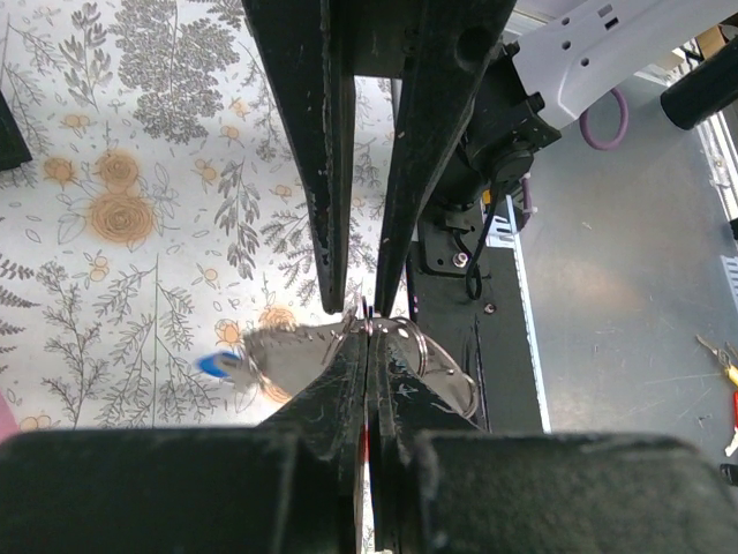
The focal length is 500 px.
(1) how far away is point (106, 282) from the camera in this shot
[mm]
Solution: 355 millimetres from the camera.
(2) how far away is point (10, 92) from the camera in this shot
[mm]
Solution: 378 millimetres from the camera.
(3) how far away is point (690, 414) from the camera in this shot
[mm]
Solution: 517 millimetres from the camera.
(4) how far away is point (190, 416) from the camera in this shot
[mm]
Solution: 344 millimetres from the camera.
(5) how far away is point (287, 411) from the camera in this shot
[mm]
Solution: 87 millimetres from the camera.
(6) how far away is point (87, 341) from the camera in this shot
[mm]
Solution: 337 millimetres from the camera.
